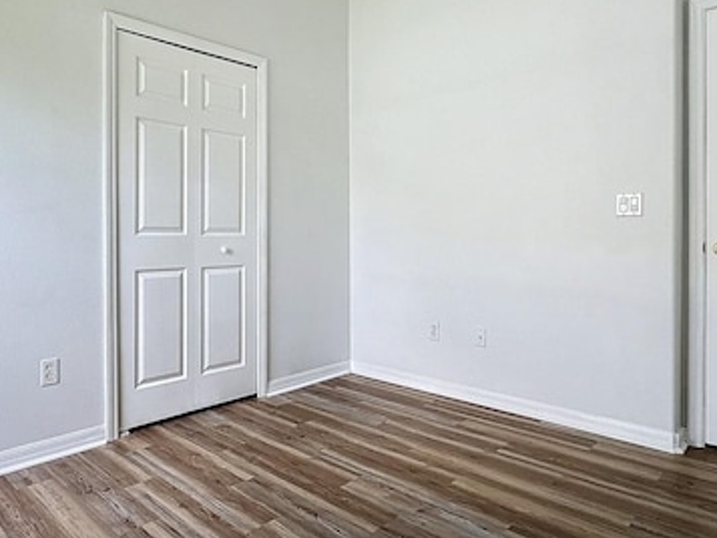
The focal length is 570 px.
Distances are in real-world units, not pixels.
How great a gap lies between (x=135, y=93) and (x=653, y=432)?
3.07 m

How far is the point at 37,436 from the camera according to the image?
263cm

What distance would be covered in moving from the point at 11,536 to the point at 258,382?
169cm

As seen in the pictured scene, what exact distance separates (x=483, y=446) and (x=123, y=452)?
1744mm

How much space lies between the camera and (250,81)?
3.38m

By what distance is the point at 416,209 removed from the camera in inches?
145

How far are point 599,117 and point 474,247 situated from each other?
983 mm

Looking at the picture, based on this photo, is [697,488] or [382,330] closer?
[697,488]

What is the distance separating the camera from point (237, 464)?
2.62m

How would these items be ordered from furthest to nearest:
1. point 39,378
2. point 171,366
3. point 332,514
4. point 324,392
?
point 324,392, point 171,366, point 39,378, point 332,514

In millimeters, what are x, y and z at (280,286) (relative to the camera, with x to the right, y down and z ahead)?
(-521, 102, 3656)

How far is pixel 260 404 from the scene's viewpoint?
136 inches

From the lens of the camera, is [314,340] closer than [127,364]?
No

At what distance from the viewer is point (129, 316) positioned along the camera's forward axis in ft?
9.59

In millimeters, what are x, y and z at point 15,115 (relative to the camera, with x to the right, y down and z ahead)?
(-1584, -708, 2458)

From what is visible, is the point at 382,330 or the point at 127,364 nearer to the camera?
the point at 127,364

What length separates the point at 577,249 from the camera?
2999 mm

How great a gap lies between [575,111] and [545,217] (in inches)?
22.5

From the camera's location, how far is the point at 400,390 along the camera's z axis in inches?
148

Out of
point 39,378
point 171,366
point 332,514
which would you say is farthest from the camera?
point 171,366

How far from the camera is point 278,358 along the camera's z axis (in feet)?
12.1

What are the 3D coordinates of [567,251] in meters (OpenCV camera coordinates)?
(1.08, -0.10, 3.03)

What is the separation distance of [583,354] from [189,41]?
2716mm
